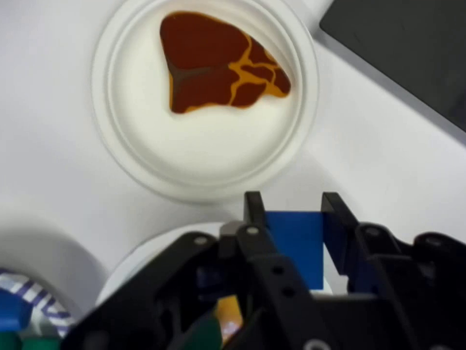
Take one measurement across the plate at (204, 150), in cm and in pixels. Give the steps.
Physical span ≈ 15.8 cm
Opposite edges: (93, 101), (317, 101)
Span in the image = 317 − 93 = 224 px
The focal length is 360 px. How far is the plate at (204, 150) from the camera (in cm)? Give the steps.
Distance from the camera = focal length × physical span ÷ span in the image = 360 × 15.8 ÷ 224 = 25.4 cm
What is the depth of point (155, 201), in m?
0.271
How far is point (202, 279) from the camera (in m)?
0.115
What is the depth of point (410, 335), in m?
0.074
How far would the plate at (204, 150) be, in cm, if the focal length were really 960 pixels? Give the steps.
Distance from the camera = focal length × physical span ÷ span in the image = 960 × 15.8 ÷ 224 = 67.7 cm
